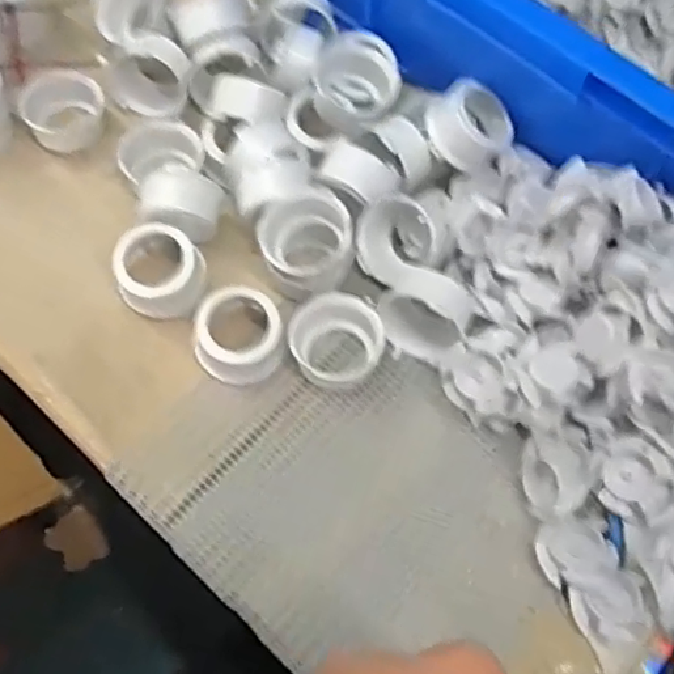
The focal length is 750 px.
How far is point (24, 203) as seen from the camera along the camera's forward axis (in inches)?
19.18

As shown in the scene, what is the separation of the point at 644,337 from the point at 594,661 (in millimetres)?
170

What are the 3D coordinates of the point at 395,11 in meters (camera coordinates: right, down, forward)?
(0.039, -0.219, 0.504)

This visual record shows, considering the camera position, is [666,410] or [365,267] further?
[365,267]

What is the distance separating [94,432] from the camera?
0.422 m

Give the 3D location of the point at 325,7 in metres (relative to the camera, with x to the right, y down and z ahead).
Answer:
(-0.008, -0.232, 0.526)

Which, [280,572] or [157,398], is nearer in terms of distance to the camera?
[280,572]

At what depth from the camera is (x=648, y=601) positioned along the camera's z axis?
38.3 centimetres

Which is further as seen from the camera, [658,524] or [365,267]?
[365,267]

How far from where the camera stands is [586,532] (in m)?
0.399

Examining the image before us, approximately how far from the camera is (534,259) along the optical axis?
435 millimetres

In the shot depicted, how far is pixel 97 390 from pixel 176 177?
136 millimetres

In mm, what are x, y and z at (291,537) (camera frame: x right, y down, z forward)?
(-25, 107, 401)

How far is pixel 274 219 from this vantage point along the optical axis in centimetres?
44.6

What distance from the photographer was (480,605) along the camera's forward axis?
402 millimetres

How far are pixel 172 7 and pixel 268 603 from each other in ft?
1.253

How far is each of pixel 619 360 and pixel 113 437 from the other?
28.1 centimetres

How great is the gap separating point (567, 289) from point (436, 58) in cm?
19.5

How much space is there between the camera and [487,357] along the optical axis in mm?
416

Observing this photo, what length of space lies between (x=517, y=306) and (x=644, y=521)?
0.447ft

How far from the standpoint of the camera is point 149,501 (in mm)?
406
